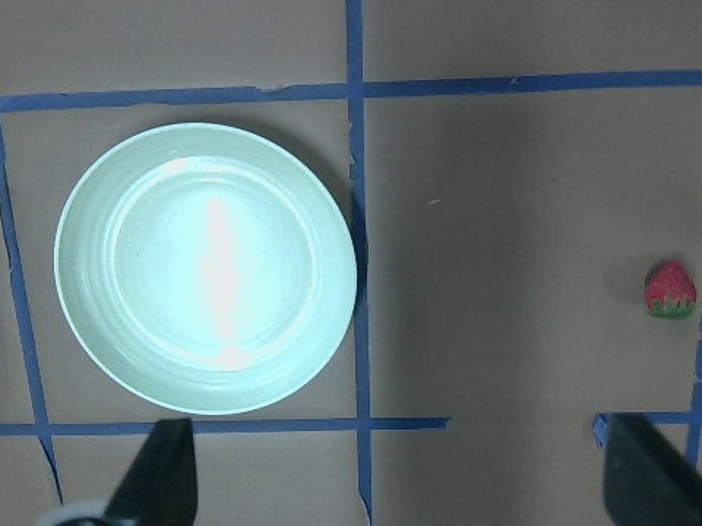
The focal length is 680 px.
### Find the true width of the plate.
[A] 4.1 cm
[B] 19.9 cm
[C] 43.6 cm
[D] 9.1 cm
B

